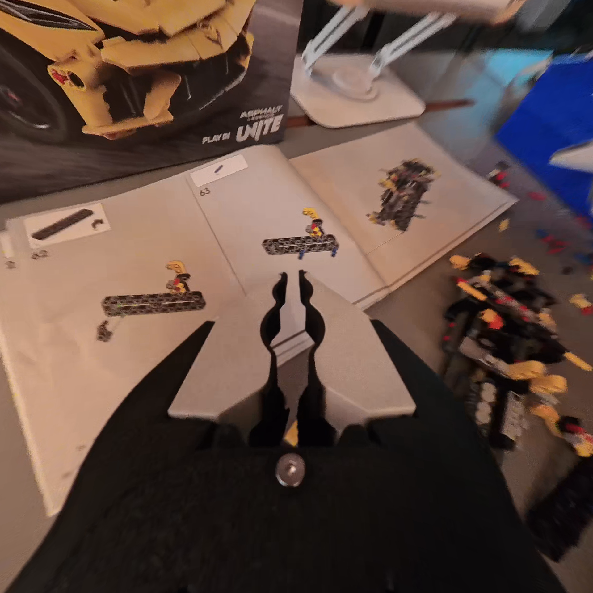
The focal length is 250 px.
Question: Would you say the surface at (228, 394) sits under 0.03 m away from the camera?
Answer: no

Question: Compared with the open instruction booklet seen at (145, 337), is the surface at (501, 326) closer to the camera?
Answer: no

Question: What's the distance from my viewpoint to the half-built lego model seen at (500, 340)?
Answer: 200 mm

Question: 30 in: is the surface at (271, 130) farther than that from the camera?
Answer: no

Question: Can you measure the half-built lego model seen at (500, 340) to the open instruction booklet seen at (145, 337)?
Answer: 273 mm

